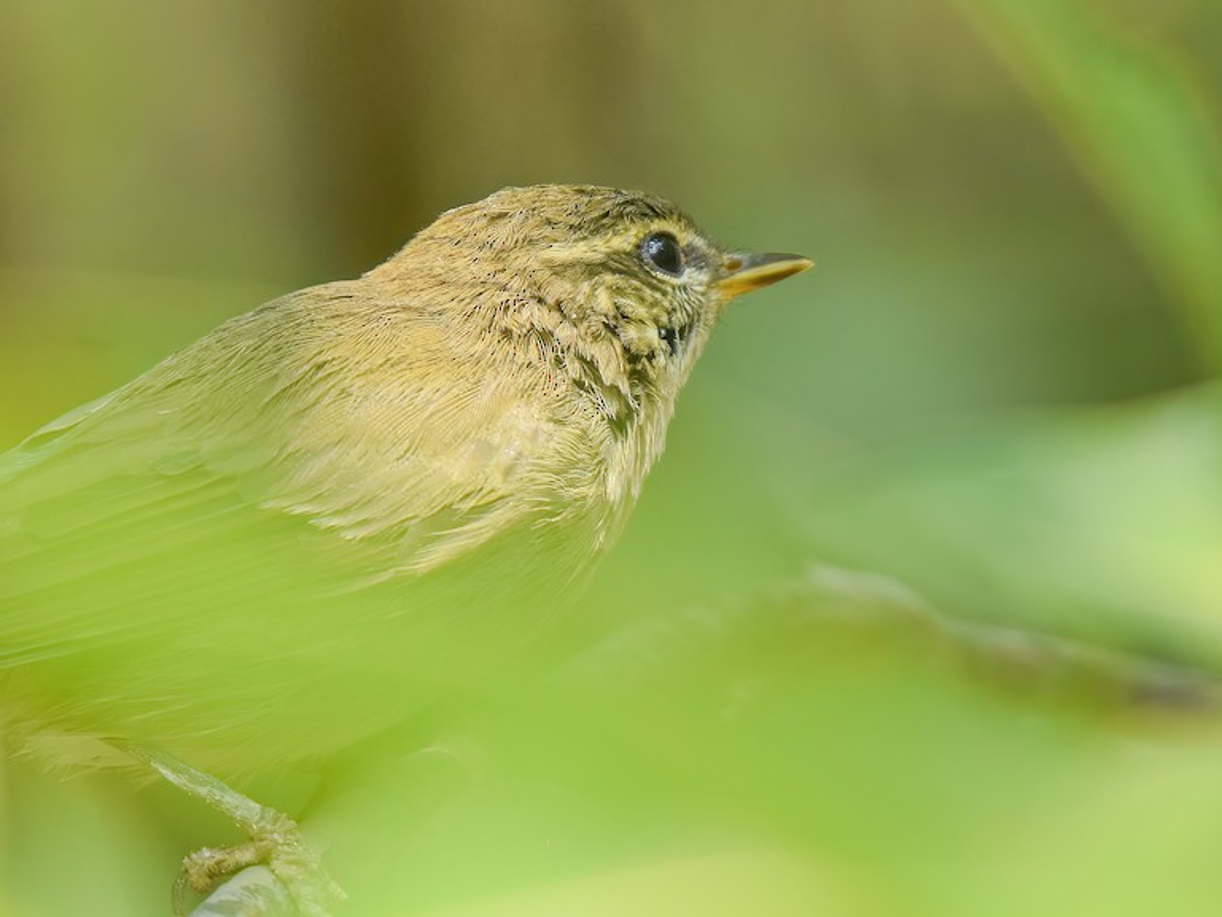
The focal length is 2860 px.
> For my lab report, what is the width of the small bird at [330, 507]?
Approx. 4.0 centimeters
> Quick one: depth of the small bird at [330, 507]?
Approx. 26.2 centimeters
